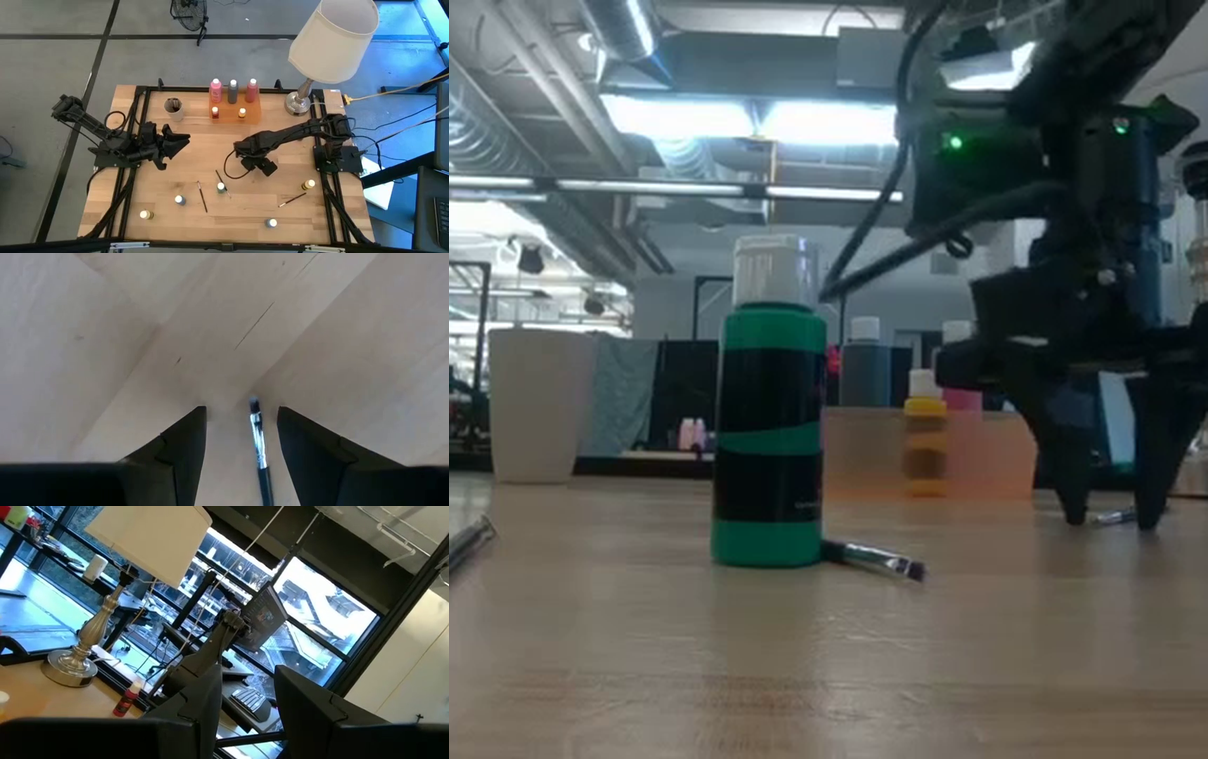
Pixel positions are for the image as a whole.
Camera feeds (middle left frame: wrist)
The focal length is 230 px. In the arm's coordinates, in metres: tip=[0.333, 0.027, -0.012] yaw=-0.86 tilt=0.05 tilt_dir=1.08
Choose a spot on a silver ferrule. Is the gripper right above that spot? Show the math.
Silver ferrule: pixel (259, 442)
Where the gripper would land: (245, 415)
Error right in the image ≈ 0.008 m
Error up in the image ≈ -0.016 m
Image right, in the arm's axes = (cos(yaw), sin(yaw)) = (cos(-0.86), sin(-0.86)) = (0.652, -0.758)
Image up, in the arm's axes = (-sin(yaw), cos(yaw)) = (0.758, 0.652)
Move = error right · image right + error up · image up = 0.008 · (0.652, -0.758) + (-0.016) · (0.758, 0.652) = (-0.007, -0.016) m
Target = tip + move = (0.333, 0.027) + (-0.007, -0.016) = (0.326, 0.011) m
Length of the move = √((-0.007)² + (-0.016)²) = 0.017 m
Lined up (within 0.02 m)? 0.017 < 0.02, so yes
